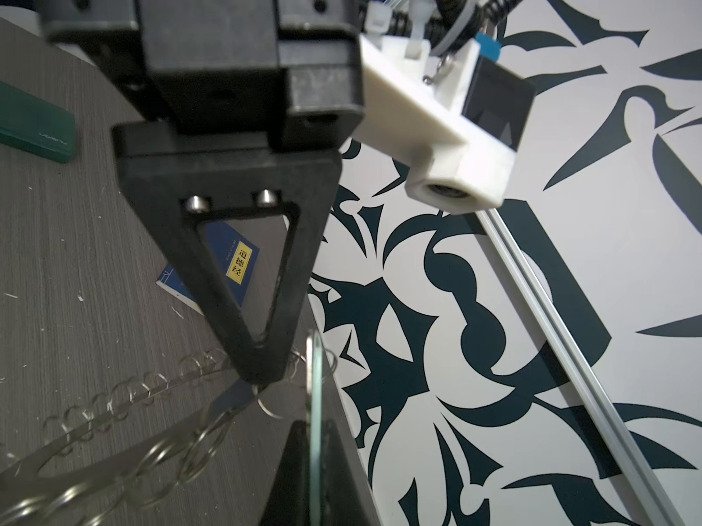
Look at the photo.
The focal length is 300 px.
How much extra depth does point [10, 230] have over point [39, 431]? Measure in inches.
1.5 in
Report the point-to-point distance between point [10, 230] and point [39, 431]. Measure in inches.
8.0 in
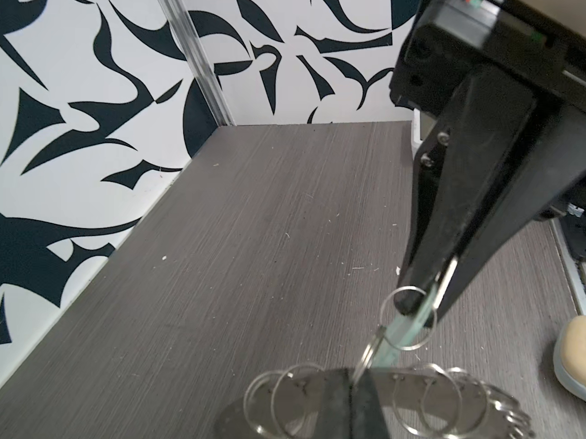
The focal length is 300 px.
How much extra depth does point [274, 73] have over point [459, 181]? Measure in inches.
26.4 in
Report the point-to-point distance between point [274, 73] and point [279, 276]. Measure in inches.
20.1 in
